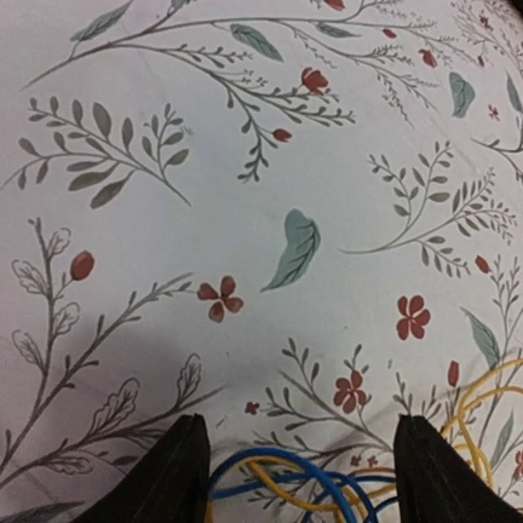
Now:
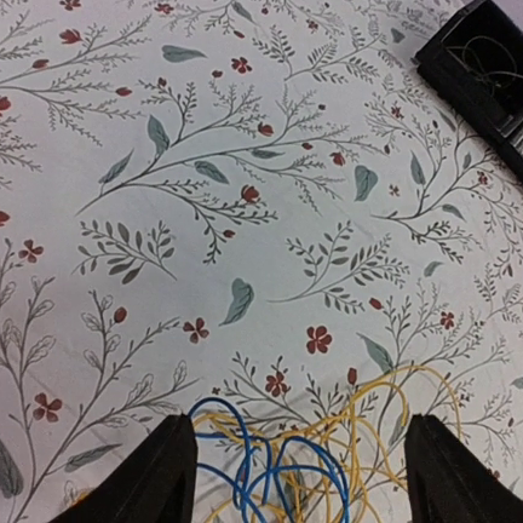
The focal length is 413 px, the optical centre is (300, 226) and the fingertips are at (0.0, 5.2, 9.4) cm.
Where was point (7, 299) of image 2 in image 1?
out of view
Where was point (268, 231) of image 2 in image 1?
[341, 139]
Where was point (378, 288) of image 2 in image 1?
[484, 242]
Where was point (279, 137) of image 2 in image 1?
[352, 14]
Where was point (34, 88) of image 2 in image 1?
out of view
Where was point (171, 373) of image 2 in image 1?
[172, 377]
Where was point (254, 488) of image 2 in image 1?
out of view
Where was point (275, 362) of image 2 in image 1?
[350, 356]
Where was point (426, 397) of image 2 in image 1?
out of view
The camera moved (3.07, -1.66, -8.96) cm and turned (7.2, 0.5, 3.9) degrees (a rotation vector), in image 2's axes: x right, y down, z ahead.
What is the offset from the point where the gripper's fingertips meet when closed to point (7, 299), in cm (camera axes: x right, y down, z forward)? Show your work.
In image 1: out of view, so can't triangulate
Depth by eye ≈ 15.9 cm
Right of the camera ≈ -13.7 cm
Down from the camera ≈ 3.4 cm
From the fingertips = (right, down, depth) - fingertips = (-13.7, 3.4, 15.9) - (0.0, 5.2, 9.4) = (-13.7, -1.8, 6.5) cm
Between the fingers? no
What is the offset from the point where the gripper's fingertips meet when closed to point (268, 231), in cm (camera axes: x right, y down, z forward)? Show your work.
In image 1: (341, 139)
Lens distortion: small
Without the rotation = (341, 139) rotated by (-7.2, -0.5, -3.9) degrees = (332, 190)
Disparity in x = 332 - 268 = 64 px
Pixels from centre = 332 - 300 = 32 px
Depth = (focal length × move right - pixels from centre × move ahead) / disparity = (413 × 3.07 - 32 × (-8.96)) / 64 = (1267.91 - (-286.72)) / 64 = 1554.63 / 64 = 24.3 cm
Right of the camera = (x - centre x) × depth / focal length = (268 - 300) × 24.3 / 413 = -1.9 cm
Down from the camera = (y - centre y) × depth / focal length = (231 - 226) × 24.3 / 413 = 0.3 cm
From the fingertips = (right, down, depth) - fingertips = (-1.9, 0.3, 24.3) - (0.0, 5.2, 9.4) = (-1.9, -4.9, 14.9) cm
Between the fingers? no
